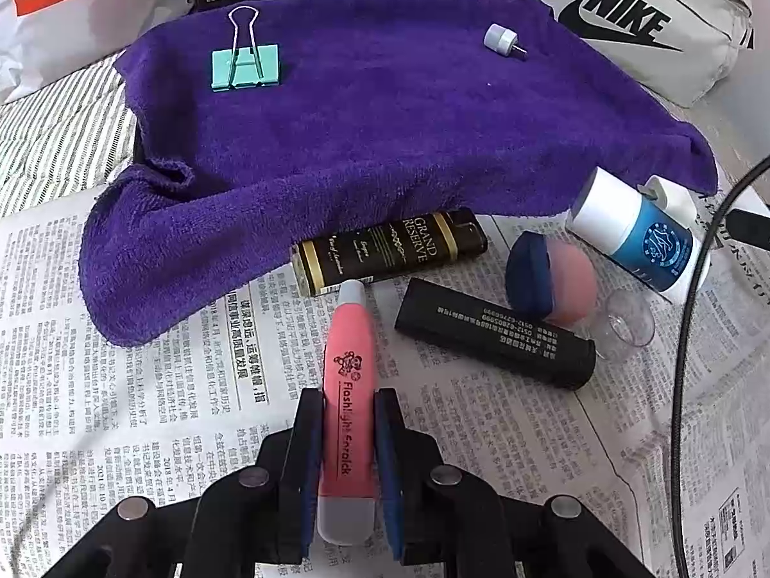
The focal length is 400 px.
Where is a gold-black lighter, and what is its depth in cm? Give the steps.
Location: (390, 253)
Edges: (383, 223), (396, 276)
Apparent span = sqrt((396 - 383)^2 + (276 - 223)^2) = 55 px
Physical span: about 2.2 cm
Depth = focal length * physical span / apparent span = 400 * 2.2 / 55 = 16.0 cm
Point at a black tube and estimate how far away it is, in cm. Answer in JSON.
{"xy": [493, 333], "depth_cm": 13.2}
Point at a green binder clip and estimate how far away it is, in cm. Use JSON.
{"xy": [244, 63], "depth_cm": 20.2}
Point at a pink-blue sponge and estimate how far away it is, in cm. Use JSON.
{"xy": [545, 280], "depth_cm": 13.6}
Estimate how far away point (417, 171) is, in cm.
13.7
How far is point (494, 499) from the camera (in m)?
0.066
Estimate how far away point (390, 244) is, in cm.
15.0
